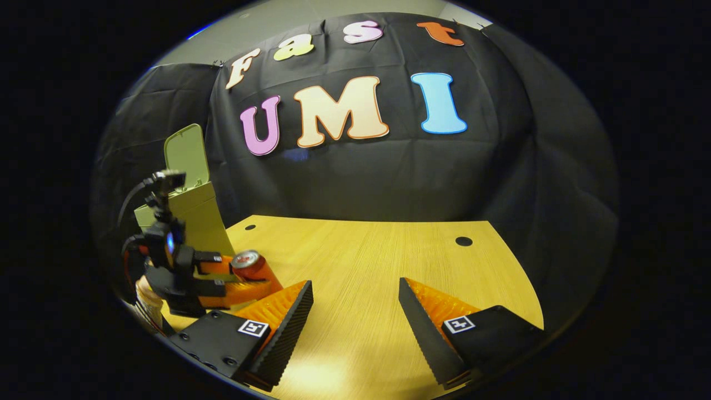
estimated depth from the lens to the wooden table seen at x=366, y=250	50.9 centimeters.
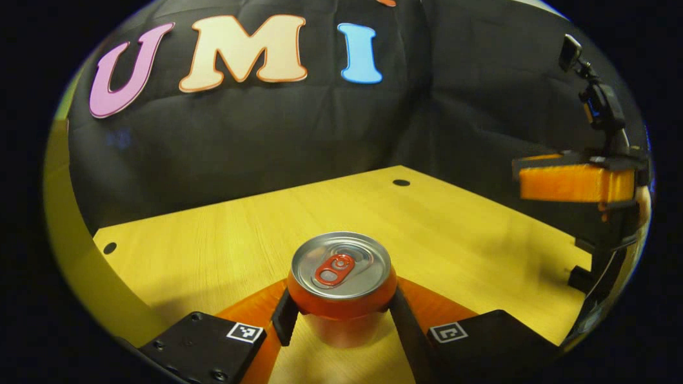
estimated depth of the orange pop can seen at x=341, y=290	9.4 centimeters.
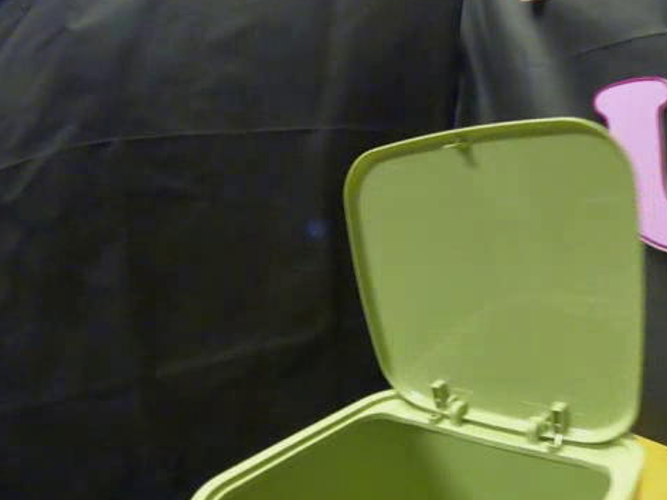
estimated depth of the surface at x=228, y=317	80.0 centimeters.
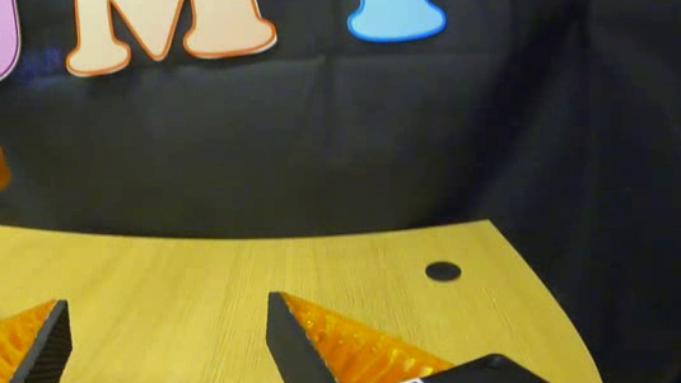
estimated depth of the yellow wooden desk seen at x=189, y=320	46.1 centimeters.
